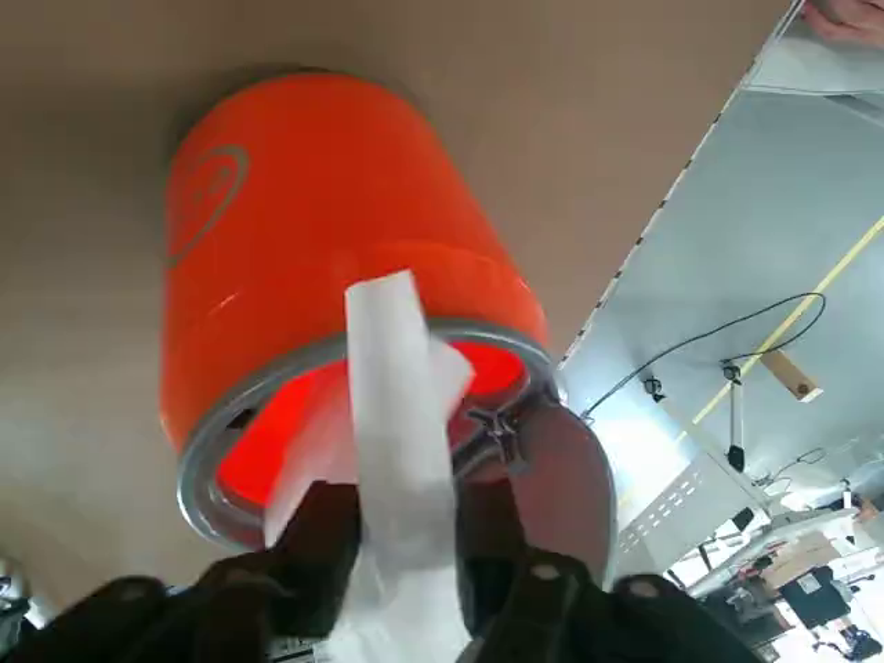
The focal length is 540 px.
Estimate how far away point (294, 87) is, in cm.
27.4
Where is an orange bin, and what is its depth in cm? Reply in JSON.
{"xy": [314, 187], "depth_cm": 21.3}
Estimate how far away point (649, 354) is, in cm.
212.0
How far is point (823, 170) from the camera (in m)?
1.662
